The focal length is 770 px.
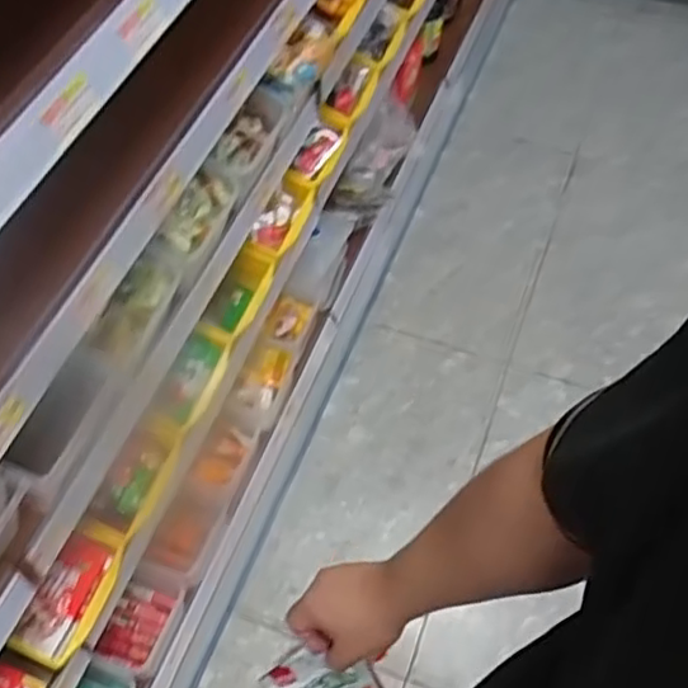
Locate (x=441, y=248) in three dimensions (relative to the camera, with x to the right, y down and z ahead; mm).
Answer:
(235, -225, 2082)

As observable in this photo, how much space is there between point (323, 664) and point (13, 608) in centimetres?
34.8

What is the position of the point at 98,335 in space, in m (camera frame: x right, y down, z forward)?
(-0.280, -0.005, 0.864)

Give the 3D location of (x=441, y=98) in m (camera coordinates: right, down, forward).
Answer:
(0.239, -0.619, 2.218)

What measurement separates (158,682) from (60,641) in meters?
0.324

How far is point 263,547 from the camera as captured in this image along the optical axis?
1.462 m

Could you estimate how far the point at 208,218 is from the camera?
101.2cm

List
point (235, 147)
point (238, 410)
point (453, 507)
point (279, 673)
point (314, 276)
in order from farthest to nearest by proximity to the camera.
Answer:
1. point (314, 276)
2. point (238, 410)
3. point (235, 147)
4. point (279, 673)
5. point (453, 507)

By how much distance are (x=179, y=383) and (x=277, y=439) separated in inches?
16.92

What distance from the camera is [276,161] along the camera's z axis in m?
1.288

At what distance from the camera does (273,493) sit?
4.900 ft

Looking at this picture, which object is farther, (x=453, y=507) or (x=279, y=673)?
(x=279, y=673)

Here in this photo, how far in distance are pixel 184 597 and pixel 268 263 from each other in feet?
1.866

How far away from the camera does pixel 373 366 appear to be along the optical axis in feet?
5.905

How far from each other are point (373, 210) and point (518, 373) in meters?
0.498

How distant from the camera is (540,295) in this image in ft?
6.601

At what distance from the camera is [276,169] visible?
4.269 feet

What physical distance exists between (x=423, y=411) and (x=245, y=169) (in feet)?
2.804

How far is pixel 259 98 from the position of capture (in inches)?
44.85

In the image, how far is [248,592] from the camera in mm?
1410

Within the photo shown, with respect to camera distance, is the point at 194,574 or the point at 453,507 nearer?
the point at 453,507

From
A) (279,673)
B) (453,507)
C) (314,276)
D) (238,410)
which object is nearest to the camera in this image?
(453,507)
